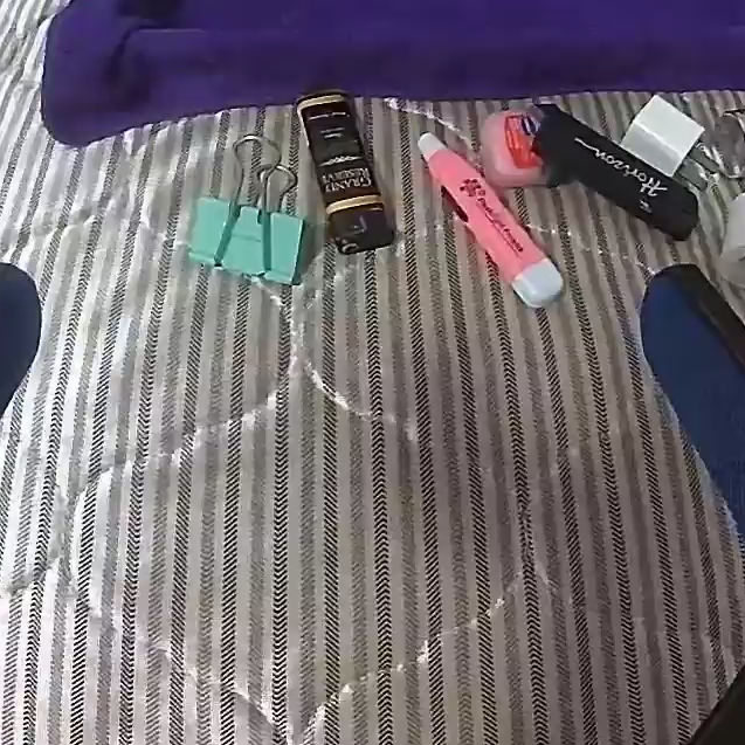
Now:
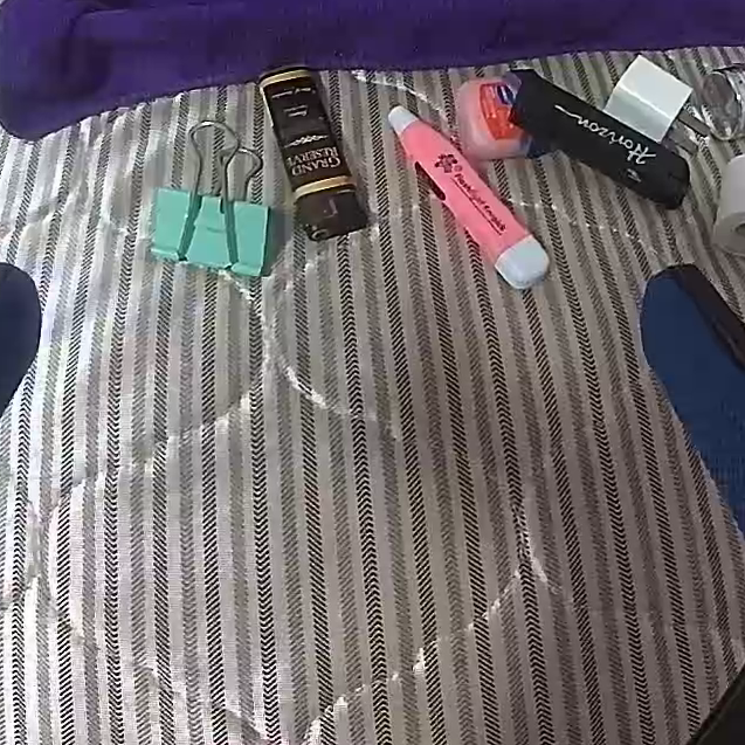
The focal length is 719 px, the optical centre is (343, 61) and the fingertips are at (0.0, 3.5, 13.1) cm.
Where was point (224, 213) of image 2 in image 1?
[261, 224]
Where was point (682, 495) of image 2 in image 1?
[680, 508]
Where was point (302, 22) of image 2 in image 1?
[338, 51]
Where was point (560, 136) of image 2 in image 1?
[578, 167]
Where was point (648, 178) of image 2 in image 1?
[659, 210]
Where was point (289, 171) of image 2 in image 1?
[322, 188]
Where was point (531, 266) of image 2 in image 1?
[546, 287]
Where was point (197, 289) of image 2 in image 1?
[230, 294]
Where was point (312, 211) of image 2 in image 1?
[343, 226]
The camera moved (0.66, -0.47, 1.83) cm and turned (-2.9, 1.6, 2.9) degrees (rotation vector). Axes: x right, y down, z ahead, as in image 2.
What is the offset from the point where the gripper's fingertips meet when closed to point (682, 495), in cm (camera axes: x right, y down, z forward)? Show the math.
Same point in image 1: (680, 508)
Lens distortion: significant, but it mostly cancels in the depth
Without the rotation = (680, 508) rotated by (2.9, -1.6, -2.9) degrees = (667, 438)
Disparity in y = 438 - 495 = -57 px
Pixels from centre = 438 - 61 = 377 px
Depth = (focal length * move down - pixels from centre * move ahead) / disparity = (719 * (-0.47) - 377 * 1.83) / (-57) = (-337.93 - 689.91) / (-57) = -1027.84 / (-57) = 18.0 cm
Right of the camera: about 10.8 cm
Down from the camera: about 13.8 cm
Offset = (right, down, depth) - fingertips = (10.8, 13.8, 18.0) - (0.0, 3.5, 13.1) = (10.8, 10.3, 4.9) cm
Would closing now pinch that exact spot? no
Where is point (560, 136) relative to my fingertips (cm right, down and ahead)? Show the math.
Same point in image 1: (578, 167)
Lens distortion: too large to triangulate
Depth: about 25.9 cm
Right of the camera: about 8.1 cm
Down from the camera: about 2.8 cm
Offset = (right, down, depth) - fingertips = (8.1, 2.8, 25.9) - (0.0, 3.5, 13.1) = (8.1, -0.7, 12.8) cm
Would closing now pinch that exact spot? no
